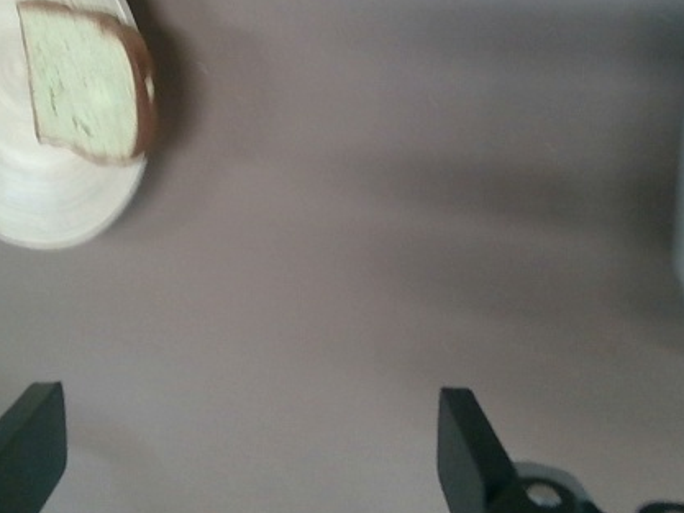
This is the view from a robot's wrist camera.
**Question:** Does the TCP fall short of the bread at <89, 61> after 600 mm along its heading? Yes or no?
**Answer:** no

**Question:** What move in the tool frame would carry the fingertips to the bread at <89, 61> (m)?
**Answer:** left: 0.138 m, then up: 0.104 m, then forward: 0.310 m

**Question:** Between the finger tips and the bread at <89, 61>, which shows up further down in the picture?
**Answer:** the finger tips

